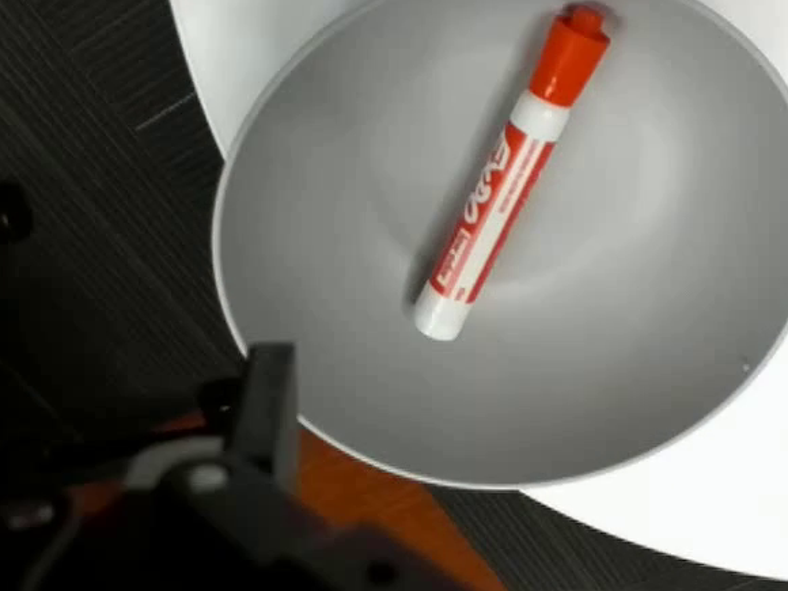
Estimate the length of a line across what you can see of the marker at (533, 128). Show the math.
Real size: about 11.7 cm
Endpoints: (432, 337), (593, 7)
Apparent size = sqrt((593 - 432)^2 + (337 - 7)^2) = 367 px
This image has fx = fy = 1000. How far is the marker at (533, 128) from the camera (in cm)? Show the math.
Depth = focal length * real size / apparent size = 1000 * 11.7 / 367 = 31.9 cm
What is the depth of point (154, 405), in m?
1.310
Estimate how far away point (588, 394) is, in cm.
33.0
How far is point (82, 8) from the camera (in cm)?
105.8
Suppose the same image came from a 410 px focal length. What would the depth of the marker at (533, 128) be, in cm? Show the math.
Depth = focal length * real size / apparent size = 410 * 11.7 / 367 = 13.1 cm
